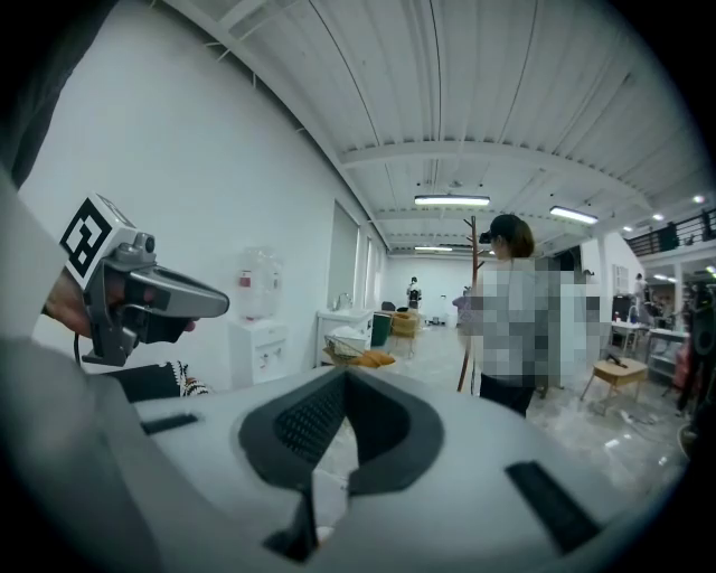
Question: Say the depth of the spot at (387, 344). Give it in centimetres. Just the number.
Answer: 342.5

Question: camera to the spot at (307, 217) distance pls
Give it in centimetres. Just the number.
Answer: 170.4

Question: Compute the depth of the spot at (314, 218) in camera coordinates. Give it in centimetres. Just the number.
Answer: 183.9

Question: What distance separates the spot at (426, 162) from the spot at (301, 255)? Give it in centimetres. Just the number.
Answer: 213.7

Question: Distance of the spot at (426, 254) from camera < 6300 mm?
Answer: Yes

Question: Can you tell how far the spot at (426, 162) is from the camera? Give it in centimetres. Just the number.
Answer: 193.3

